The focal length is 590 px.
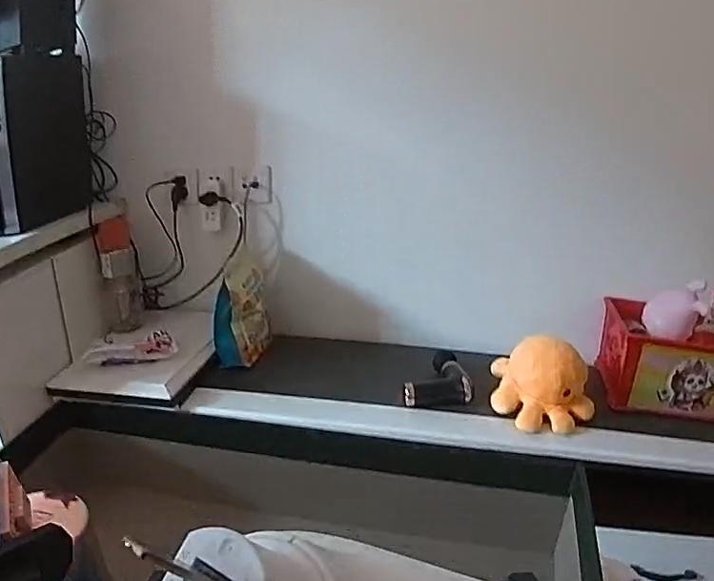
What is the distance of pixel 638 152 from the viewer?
1.115 metres

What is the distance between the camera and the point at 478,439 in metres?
0.944

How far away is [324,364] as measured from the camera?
1.215 m

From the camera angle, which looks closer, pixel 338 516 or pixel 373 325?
pixel 338 516

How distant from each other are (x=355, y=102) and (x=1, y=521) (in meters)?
1.162

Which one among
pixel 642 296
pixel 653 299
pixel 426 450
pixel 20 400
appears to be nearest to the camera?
pixel 426 450

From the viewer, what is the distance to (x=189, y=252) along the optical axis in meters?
1.327

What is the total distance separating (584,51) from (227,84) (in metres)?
0.749

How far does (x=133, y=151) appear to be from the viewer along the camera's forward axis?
4.277 feet

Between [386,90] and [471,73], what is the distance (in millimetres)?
176

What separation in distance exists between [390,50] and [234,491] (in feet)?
3.501

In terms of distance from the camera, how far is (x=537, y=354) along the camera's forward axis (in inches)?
39.39

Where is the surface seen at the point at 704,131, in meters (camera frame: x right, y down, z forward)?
(0.728, -0.384, 1.072)

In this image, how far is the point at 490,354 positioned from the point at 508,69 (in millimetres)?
625

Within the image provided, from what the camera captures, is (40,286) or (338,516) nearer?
(338,516)

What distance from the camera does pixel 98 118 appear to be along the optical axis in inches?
50.83

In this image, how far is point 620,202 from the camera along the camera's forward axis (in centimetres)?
115.1

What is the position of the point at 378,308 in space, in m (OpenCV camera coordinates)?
(0.048, 0.040, 1.308)

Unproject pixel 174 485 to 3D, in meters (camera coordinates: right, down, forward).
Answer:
(-0.100, 0.103, 0.296)

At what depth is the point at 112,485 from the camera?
0.996ft

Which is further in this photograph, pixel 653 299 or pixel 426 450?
pixel 653 299

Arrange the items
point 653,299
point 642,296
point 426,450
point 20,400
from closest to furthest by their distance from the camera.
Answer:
1. point 426,450
2. point 20,400
3. point 653,299
4. point 642,296

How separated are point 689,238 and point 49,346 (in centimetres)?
136.1
